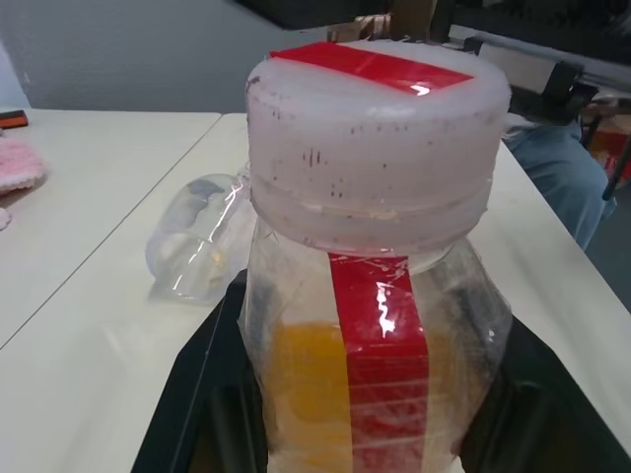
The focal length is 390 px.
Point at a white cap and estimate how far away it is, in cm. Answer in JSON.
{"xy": [369, 168], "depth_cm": 5.4}
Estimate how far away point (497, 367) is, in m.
0.061
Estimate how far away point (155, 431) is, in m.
0.054
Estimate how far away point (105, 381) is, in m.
0.210
